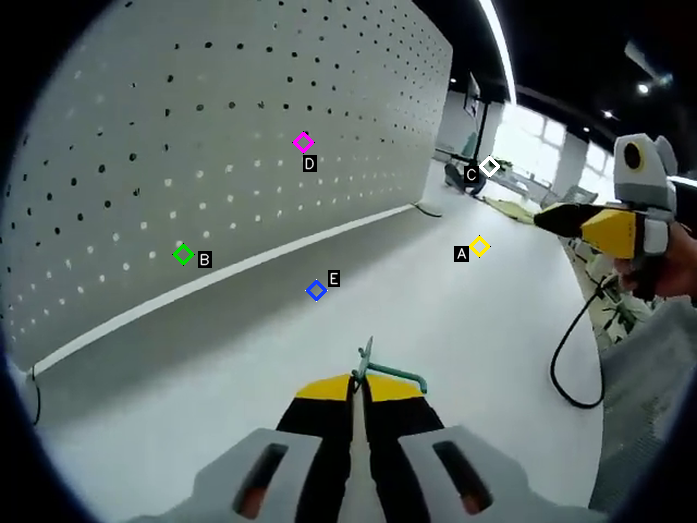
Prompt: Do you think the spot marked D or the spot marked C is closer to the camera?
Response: The spot marked D.

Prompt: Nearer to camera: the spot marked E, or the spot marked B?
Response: The spot marked B.

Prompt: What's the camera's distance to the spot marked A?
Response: 35.3cm.

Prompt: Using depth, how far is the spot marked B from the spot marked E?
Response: 12.4cm.

